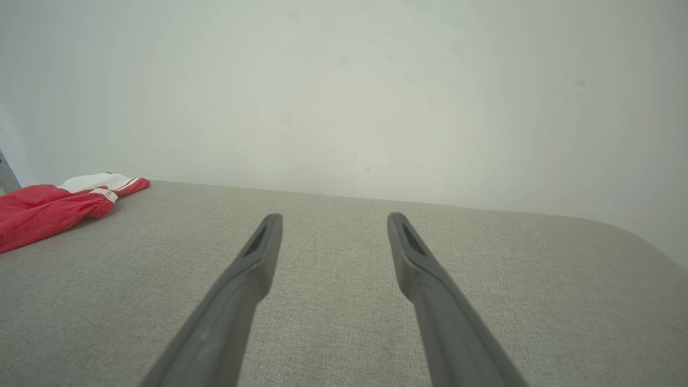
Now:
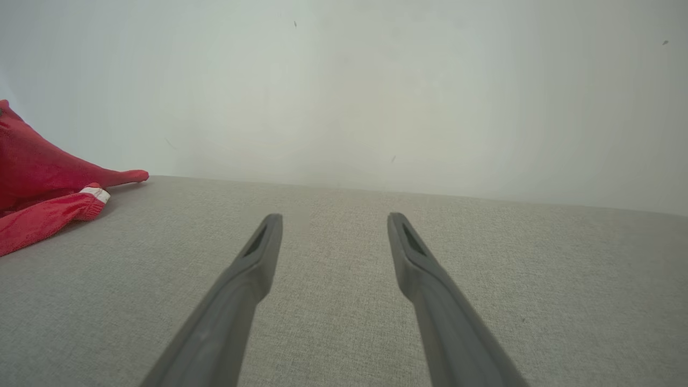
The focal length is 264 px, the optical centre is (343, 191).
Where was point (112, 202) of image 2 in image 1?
[118, 203]
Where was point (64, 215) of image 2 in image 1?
[79, 211]
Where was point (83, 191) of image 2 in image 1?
[94, 191]
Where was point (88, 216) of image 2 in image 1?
[100, 213]
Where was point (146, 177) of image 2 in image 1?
[147, 183]
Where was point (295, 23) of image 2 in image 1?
[286, 52]
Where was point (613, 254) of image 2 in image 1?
[529, 245]
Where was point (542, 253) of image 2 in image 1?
[475, 244]
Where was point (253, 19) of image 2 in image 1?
[249, 45]
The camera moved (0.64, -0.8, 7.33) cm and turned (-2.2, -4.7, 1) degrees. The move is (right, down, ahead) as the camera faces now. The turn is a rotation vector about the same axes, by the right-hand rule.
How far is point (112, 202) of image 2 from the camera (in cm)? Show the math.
Same point in image 1: (118, 203)
Lens distortion: too large to triangulate
Depth by eye ≈ 38.1 cm
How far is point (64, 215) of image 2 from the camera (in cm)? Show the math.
Same point in image 1: (79, 211)
Lens distortion: too large to triangulate
Depth by eye ≈ 30.6 cm
